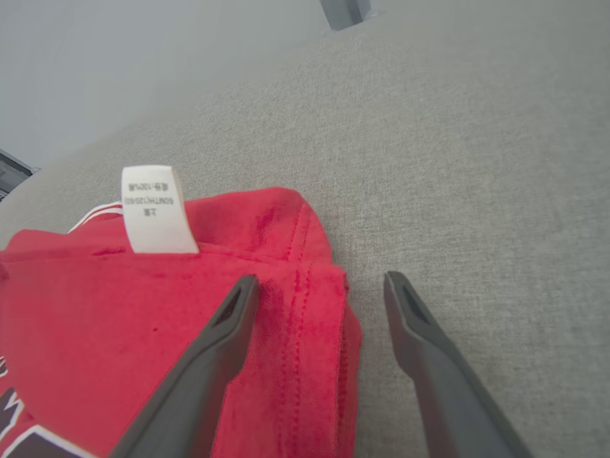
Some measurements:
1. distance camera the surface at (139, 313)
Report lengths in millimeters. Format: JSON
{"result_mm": 121}
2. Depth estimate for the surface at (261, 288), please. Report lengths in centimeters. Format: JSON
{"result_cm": 10.7}
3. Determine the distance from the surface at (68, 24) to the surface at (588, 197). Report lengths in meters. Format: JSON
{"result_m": 0.778}
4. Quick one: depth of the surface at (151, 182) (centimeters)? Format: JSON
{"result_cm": 10.4}
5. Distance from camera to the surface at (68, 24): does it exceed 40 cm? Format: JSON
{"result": true}
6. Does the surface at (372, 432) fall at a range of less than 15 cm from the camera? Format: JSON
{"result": true}
